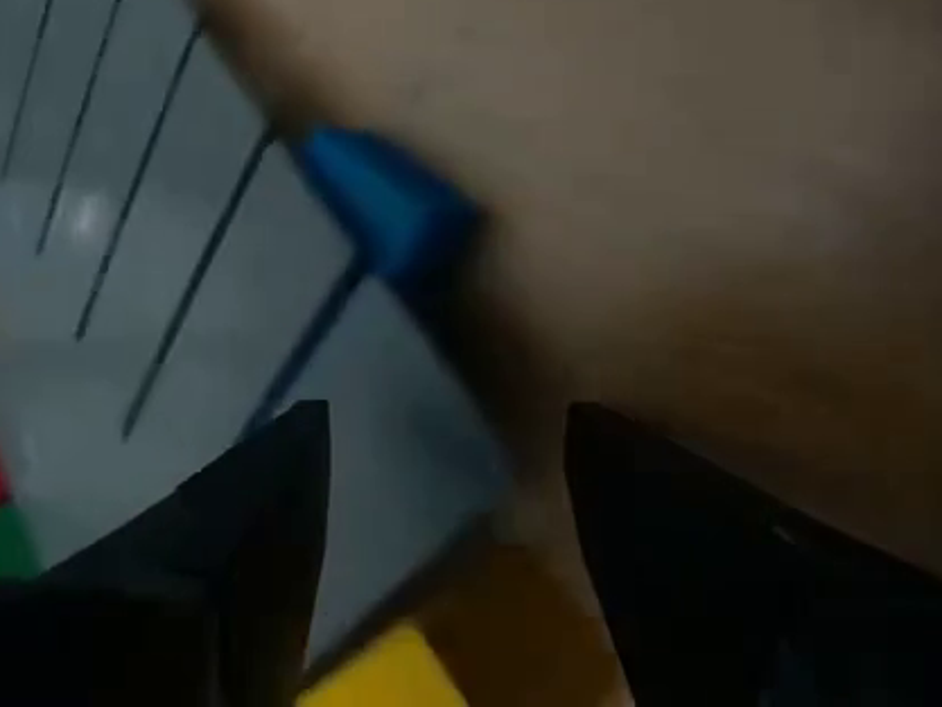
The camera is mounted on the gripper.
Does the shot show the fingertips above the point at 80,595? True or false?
true
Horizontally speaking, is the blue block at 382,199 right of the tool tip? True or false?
false
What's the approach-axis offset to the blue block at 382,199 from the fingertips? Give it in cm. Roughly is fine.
2 centimetres
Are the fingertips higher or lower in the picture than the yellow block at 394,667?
higher
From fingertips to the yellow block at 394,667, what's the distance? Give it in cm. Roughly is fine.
4 centimetres
